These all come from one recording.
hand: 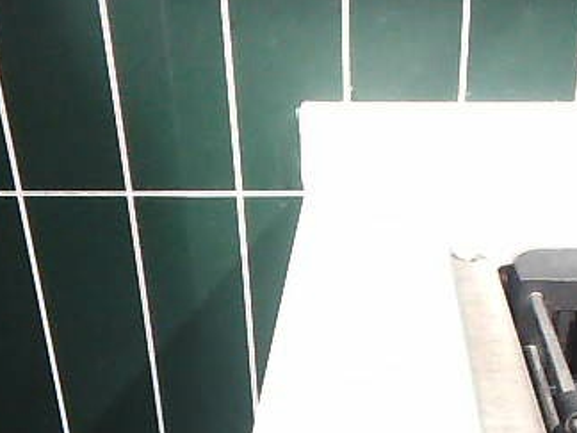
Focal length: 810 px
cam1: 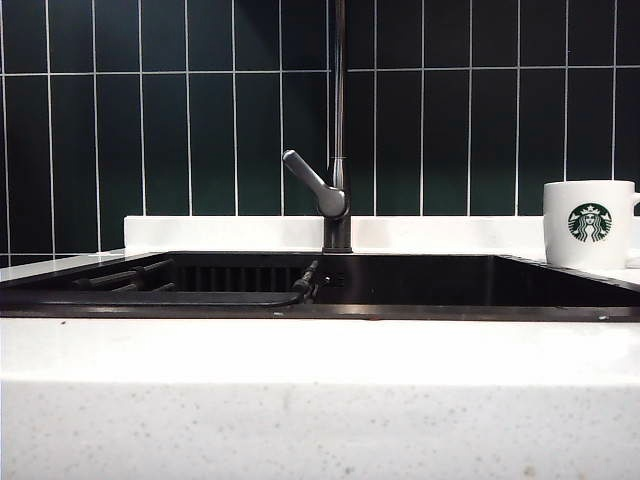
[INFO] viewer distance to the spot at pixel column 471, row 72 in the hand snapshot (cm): 53.4
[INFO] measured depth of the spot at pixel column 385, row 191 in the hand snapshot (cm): 54.9
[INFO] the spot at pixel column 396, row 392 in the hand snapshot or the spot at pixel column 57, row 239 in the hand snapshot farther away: spot at pixel column 57, row 239 in the hand snapshot
